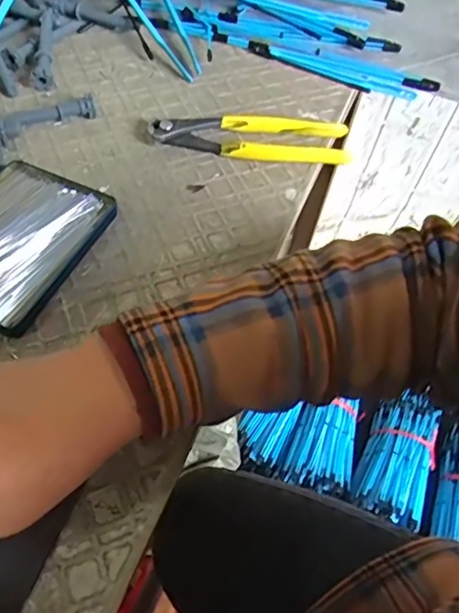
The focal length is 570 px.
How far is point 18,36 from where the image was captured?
522 mm

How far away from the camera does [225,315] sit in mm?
266

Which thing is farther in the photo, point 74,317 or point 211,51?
point 211,51

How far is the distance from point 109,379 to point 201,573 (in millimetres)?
379

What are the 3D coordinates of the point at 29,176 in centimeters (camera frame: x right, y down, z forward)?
(-15.3, -9.9, 42.2)

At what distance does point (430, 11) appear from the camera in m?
0.610

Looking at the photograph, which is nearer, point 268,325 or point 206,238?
point 268,325

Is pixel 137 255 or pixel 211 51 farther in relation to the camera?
pixel 211 51

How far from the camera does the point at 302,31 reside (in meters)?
0.552

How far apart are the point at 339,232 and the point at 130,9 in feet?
1.889

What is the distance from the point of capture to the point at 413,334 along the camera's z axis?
0.286 meters

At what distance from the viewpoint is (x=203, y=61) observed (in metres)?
0.518

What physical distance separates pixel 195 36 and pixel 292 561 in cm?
50.8

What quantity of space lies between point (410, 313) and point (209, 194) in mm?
209

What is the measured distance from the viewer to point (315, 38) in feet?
1.815

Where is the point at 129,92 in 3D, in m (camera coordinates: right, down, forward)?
(-0.090, -0.194, 0.500)

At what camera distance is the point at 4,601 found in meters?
0.266

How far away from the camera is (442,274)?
279mm

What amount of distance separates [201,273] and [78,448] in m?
0.185

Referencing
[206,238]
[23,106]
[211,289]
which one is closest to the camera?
[211,289]

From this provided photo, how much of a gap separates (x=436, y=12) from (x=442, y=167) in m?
0.261

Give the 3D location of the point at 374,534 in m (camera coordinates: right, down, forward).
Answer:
(0.126, 0.199, 0.512)

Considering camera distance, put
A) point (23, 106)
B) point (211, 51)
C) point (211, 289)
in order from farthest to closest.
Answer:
1. point (211, 51)
2. point (23, 106)
3. point (211, 289)
